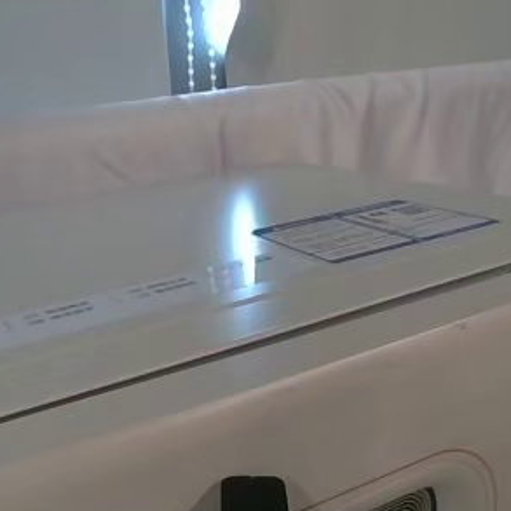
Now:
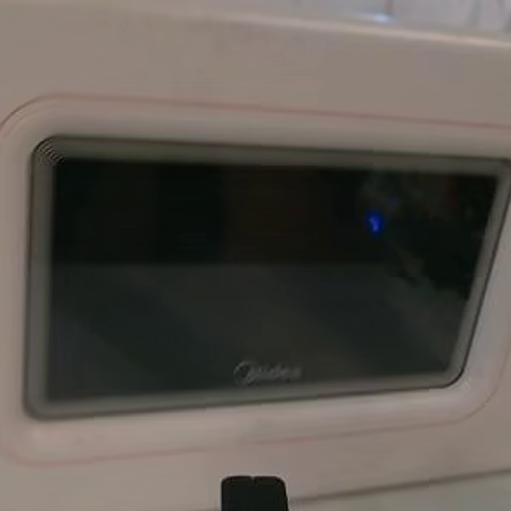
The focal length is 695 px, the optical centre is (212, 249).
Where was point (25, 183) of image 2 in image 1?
out of view
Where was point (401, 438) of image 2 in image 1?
out of view
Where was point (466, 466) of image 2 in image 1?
out of view
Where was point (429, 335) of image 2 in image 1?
out of view
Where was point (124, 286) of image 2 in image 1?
out of view
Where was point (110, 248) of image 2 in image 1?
out of view
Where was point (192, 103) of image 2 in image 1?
out of view
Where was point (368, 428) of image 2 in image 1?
out of view
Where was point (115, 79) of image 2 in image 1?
out of view
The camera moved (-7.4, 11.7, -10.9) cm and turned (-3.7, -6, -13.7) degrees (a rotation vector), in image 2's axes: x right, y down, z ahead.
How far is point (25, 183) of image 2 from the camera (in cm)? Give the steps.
In image 1: out of view, so can't triangulate
Estimated depth ≈ 25.4 cm
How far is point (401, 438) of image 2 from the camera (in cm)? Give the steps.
In image 1: out of view, so can't triangulate
Estimated depth ≈ 36.7 cm
